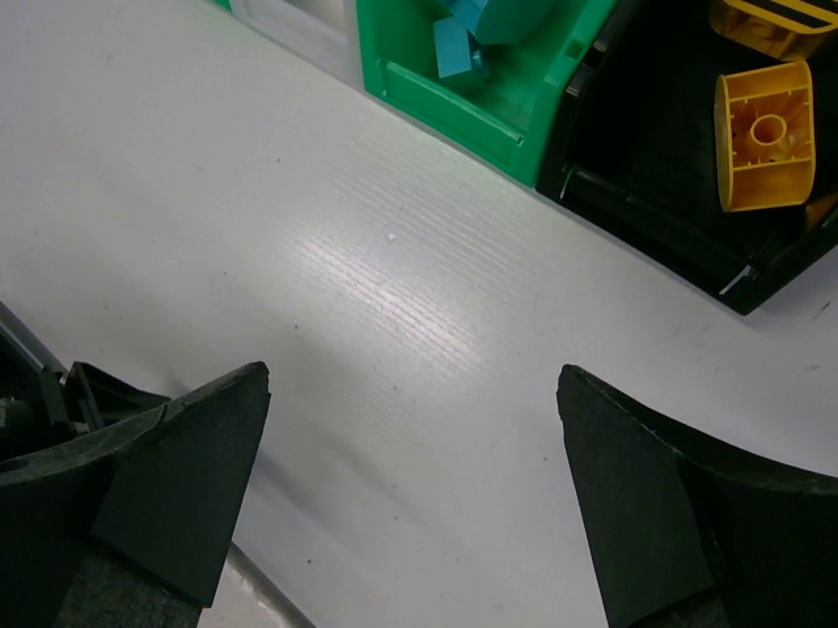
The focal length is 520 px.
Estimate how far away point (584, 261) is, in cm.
29.4
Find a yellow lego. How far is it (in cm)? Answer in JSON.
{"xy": [764, 105], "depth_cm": 22.3}
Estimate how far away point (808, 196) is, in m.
0.229
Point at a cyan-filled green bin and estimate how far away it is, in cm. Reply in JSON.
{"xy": [502, 121], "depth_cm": 26.6}
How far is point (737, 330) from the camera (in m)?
0.266
